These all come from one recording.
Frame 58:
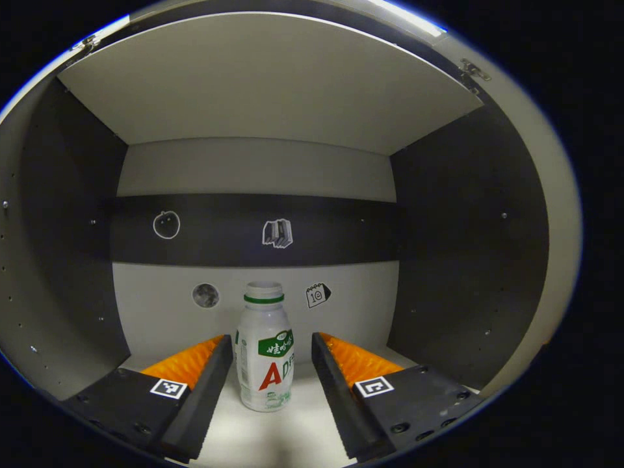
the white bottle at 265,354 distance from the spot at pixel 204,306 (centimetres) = 14.9
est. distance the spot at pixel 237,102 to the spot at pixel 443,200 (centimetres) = 31.7
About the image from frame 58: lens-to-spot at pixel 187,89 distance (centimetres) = 14.6
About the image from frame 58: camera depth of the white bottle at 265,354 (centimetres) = 16.1
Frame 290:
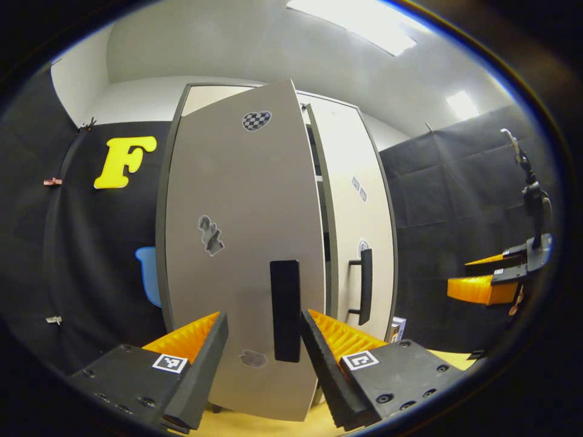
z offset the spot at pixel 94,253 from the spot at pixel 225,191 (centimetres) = 19.7
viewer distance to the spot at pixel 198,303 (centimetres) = 26.5
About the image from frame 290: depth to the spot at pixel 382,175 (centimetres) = 47.9
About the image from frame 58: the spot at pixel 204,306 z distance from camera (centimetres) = 25.5
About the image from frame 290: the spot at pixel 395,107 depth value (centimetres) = 170.0
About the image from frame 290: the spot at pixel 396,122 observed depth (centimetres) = 195.8
